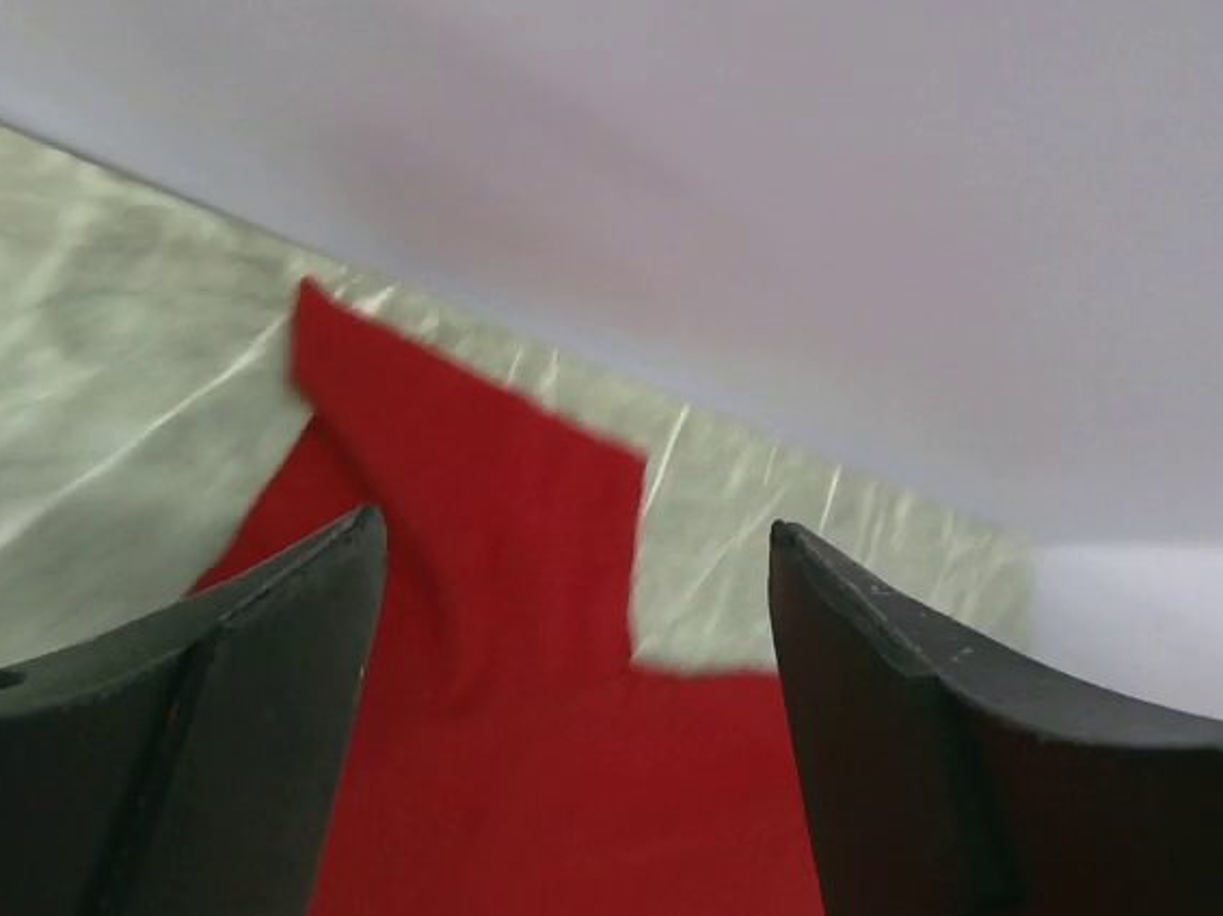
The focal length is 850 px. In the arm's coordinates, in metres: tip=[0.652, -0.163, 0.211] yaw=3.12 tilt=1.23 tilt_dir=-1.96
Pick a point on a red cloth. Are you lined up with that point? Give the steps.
Red cloth: at (541, 791)
Spot straight below the gripper: (193, 561)
Offset right in the picture ~ 0.151 m
Offset up in the picture ~ -0.091 m
Picture right, in the arm's axes = (cos(yaw), sin(yaw)) = (cos(3.12), sin(3.12)) = (-1.000, 0.022)
Picture up, in the arm's axes = (-sin(yaw), cos(yaw)) = (-0.022, -1.000)
Move = offset right * picture right + offset up * picture up = 0.151 * (-1.000, 0.022) + (-0.091) * (-0.022, -1.000) = (-0.149, 0.094) m
Target = tip + move = (0.652, -0.163) + (-0.149, 0.094) = (0.503, -0.069) m
Length of the move = sqrt((-0.149)**2 + 0.094**2) = 0.176 m
Lined up (within 0.02 m)? 0.176 >= 0.02, so no
